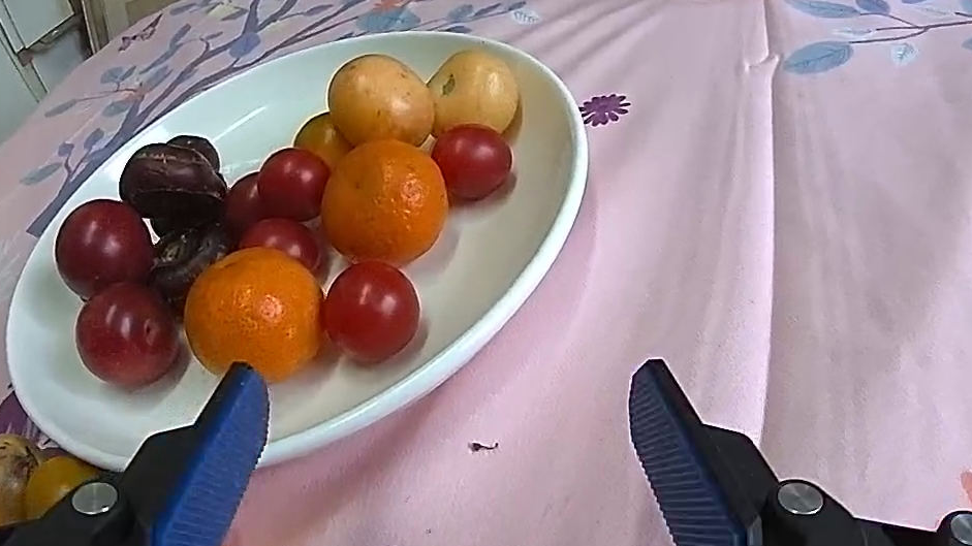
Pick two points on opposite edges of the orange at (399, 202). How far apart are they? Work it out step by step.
Actual size ~ 4.3 cm
Edges: (324, 194), (447, 208)
Size in the image = sqrt((447 - 324)**2 + (208 - 194)**2) = 124 px
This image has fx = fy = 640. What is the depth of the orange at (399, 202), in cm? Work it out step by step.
Distance from the camera = focal length * actual size / size in the image = 640 * 4.3 / 124 = 22.2 cm
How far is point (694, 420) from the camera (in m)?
0.09
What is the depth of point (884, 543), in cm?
6.5
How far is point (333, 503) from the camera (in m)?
0.17
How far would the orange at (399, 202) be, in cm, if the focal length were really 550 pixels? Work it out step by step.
Distance from the camera = focal length * actual size / size in the image = 550 * 4.3 / 124 = 19.1 cm
